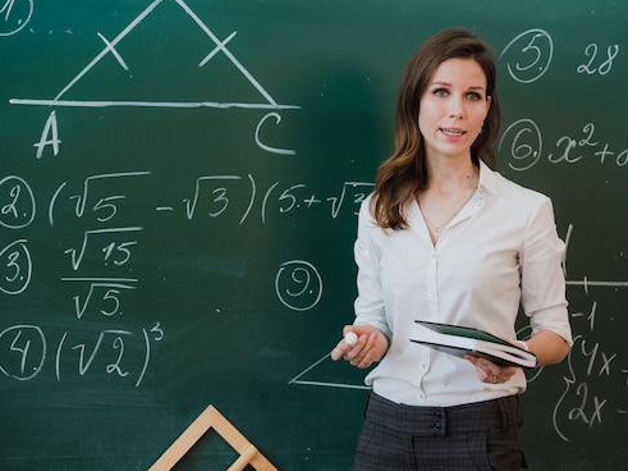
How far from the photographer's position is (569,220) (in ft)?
7.83

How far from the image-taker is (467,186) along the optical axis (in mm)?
1694

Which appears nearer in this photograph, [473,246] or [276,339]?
[473,246]

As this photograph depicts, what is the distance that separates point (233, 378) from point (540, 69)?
128 cm

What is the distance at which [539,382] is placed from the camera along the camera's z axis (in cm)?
240

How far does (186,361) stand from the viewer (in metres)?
2.38

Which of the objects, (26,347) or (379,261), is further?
(26,347)

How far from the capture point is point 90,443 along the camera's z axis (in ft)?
7.80

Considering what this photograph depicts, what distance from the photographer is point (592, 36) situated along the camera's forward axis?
7.81ft

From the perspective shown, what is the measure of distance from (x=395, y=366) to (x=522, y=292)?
0.98ft

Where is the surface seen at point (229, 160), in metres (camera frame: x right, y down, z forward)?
(-0.24, -0.22, 2.37)

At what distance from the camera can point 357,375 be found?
241 cm

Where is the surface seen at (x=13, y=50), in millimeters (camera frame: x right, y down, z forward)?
(-854, -526, 2341)

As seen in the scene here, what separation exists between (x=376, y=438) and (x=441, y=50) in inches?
31.0

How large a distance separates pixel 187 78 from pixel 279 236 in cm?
53

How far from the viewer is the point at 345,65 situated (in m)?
2.38

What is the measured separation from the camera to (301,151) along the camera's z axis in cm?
238

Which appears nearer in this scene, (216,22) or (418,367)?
(418,367)

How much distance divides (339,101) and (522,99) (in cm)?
54

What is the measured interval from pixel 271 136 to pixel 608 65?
102cm

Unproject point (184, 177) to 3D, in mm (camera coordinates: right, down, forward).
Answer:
(-374, -169, 2372)
